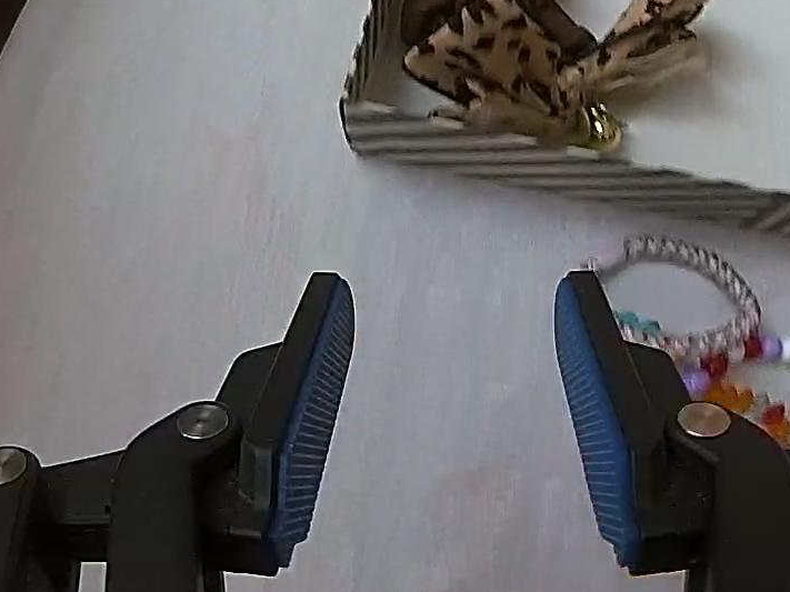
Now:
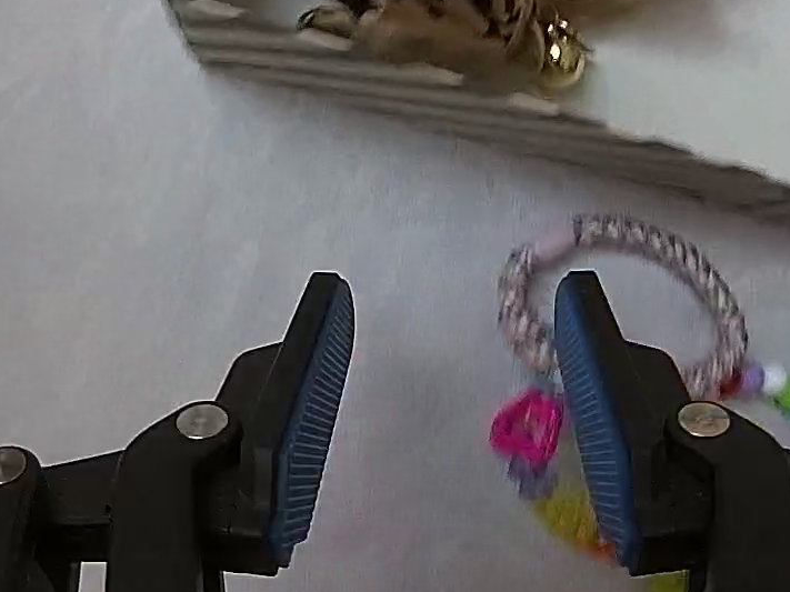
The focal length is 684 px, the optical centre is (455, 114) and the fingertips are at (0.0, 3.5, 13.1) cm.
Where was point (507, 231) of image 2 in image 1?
[576, 254]
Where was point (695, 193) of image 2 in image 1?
[709, 216]
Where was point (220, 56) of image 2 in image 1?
[374, 145]
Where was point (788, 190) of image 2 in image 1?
[769, 196]
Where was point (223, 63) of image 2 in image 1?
[375, 151]
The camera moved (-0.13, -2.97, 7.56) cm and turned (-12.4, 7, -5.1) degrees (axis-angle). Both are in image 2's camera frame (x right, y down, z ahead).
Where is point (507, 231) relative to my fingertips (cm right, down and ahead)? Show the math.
Match in image 1: (576, 254)
Lens distortion: small
With the camera's turn undone = (576, 254) rotated by (12.4, -7, 5.1) degrees = (483, 109)
Shift in y = 109 − 231 = -122 px
Pixels from centre = 109 − 114 = -5 px
Depth = (focal length × move down − pixels from centre × move ahead) / shift = (684 × (-2.97) − (-5) × 7.56) / (-122) = (-2031.48 − (-37.8)) / (-122) = -1993.68 / (-122) = 16.3 cm
Right of the camera = (x − centre x) × depth / focal length = (507 − 455) × 16.3 / 684 = 1.2 cm
Down from the camera = (y − centre y) × depth / focal length = (231 − 114) × 16.3 / 684 = 2.8 cm
Offset = (right, down, depth) − fingertips = (1.2, 2.8, 16.3) − (0.0, 3.5, 13.1) = (1.2, -0.7, 3.2) cm
If I closed now, would that point be between the fingertips? no
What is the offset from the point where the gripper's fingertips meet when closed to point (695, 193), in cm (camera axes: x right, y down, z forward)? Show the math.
Match in image 1: (709, 216)
Lens distortion: small
With the camera's turn undone = (709, 216) rotated by (12.4, -7, 5.1) degrees = (612, 84)
Shift in y = 84 − 193 = -109 px
Pixels from centre = 84 − 114 = -30 px
Depth = (focal length × move down − pixels from centre × move ahead) / shift = (684 × (-2.97) − (-30) × 7.56) / (-109) = (-2031.48 − (-226.8)) / (-109) = -1804.68 / (-109) = 16.6 cm
Right of the camera ≈ 6.1 cm
Down from the camera ≈ 2.0 cm
Offset = (right, down, depth) − fingertips = (6.1, 2.0, 16.6) − (0.0, 3.5, 13.1) = (6.1, -1.5, 3.5) cm
If I closed now, would that point be between the fingertips? no
